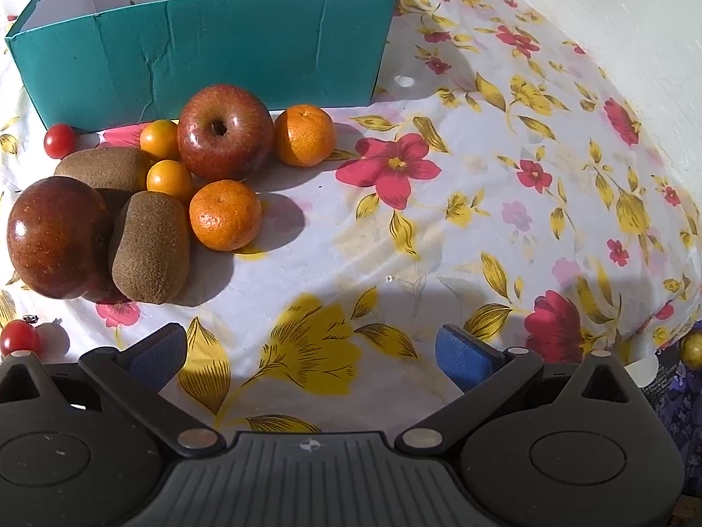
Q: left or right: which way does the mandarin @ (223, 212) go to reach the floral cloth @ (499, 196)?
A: right
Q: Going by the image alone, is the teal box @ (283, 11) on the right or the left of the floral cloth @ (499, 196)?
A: left
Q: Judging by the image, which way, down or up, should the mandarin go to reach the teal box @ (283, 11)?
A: up
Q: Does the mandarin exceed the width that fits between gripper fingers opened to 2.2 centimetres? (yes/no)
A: yes
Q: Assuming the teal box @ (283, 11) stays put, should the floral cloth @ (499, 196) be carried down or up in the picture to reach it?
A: up
